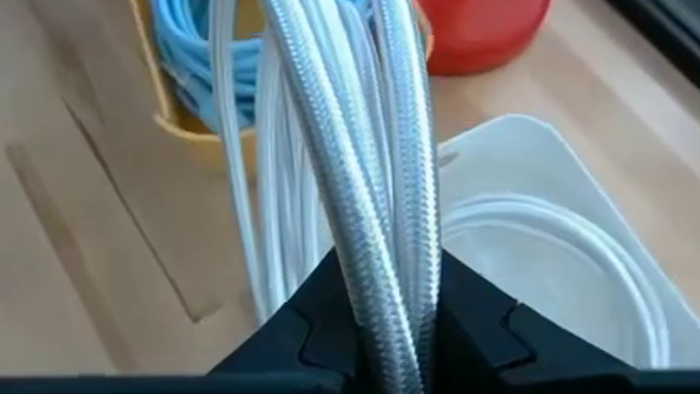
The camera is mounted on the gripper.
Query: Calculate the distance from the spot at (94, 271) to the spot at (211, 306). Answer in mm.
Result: About 68 mm
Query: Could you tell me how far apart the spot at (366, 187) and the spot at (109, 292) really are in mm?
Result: About 260 mm
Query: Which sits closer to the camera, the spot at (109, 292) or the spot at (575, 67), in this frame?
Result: The spot at (109, 292)
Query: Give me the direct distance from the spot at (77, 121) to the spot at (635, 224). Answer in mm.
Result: About 348 mm
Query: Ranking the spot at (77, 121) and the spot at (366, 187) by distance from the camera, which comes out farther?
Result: The spot at (77, 121)
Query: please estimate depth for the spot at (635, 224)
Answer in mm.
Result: About 332 mm
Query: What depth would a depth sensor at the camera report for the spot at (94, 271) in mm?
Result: About 299 mm
